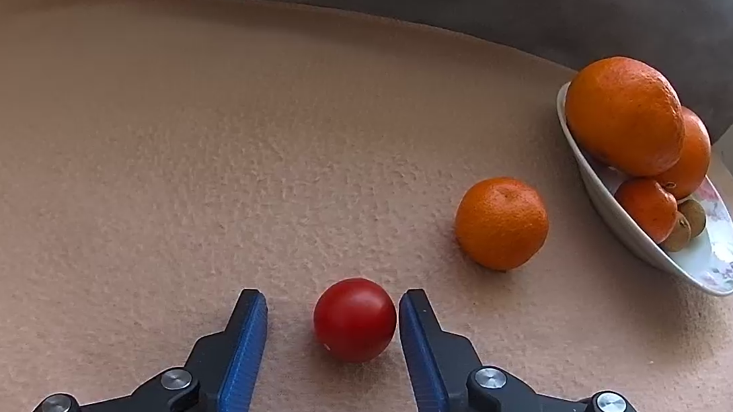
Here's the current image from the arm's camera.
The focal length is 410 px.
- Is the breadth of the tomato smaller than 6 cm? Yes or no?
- yes
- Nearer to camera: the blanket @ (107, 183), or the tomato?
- Pretty sure it's the tomato.
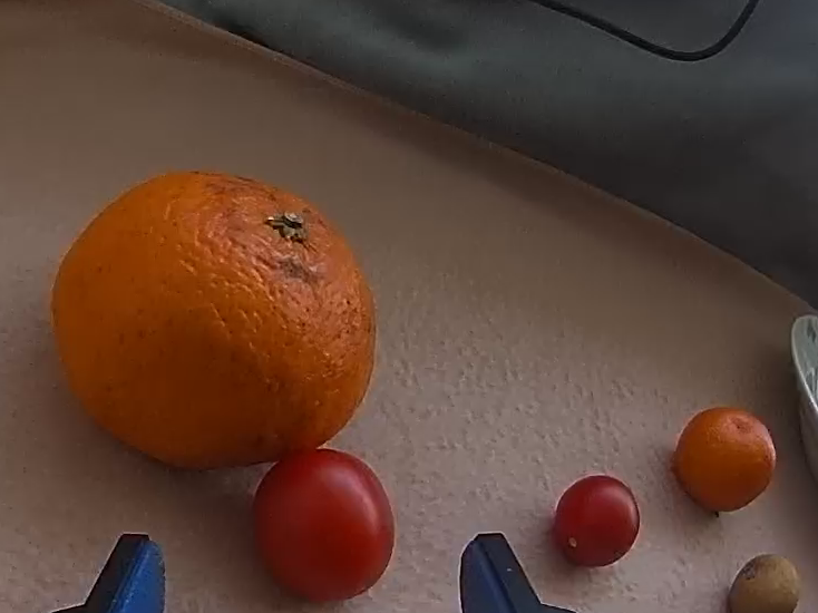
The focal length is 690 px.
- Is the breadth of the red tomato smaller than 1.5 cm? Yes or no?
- no
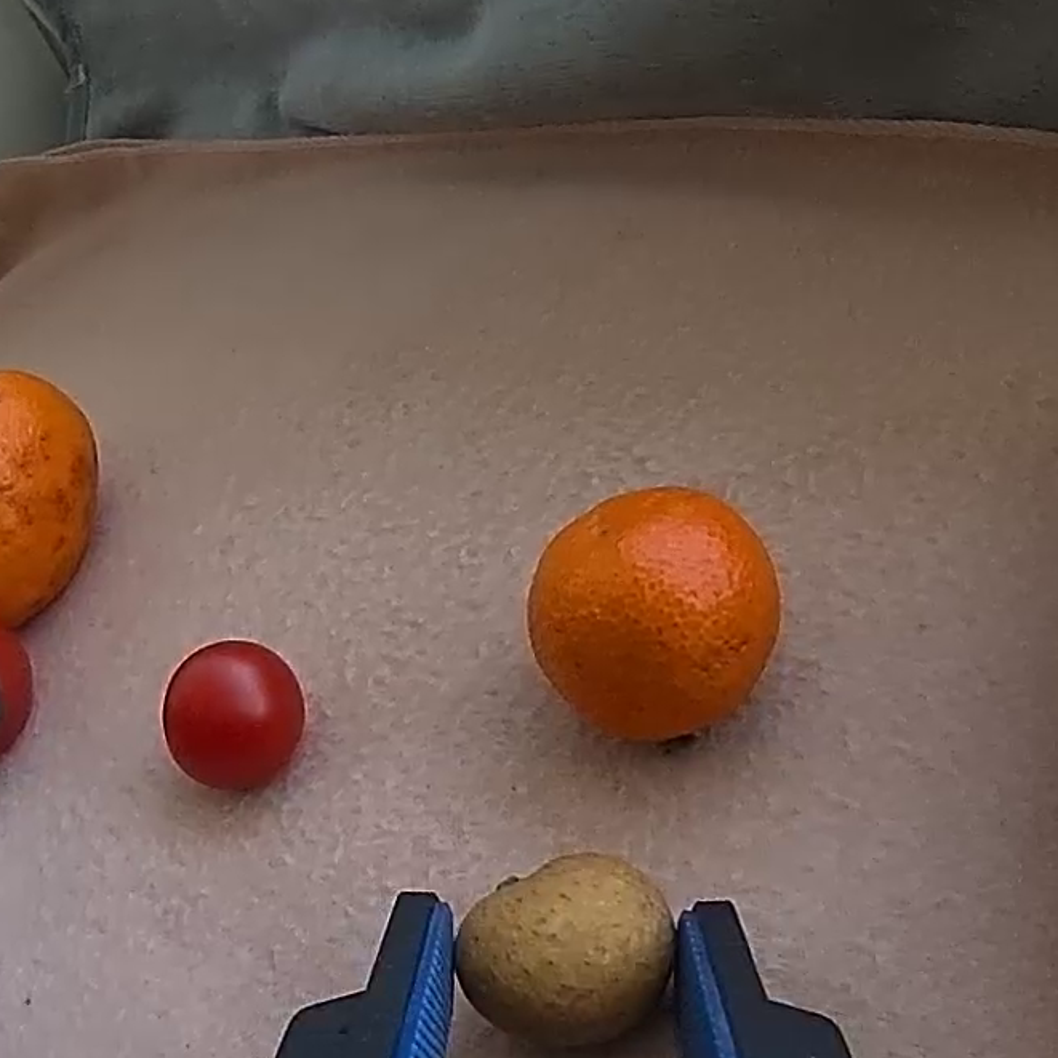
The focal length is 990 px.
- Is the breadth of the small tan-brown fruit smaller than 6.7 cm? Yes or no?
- yes
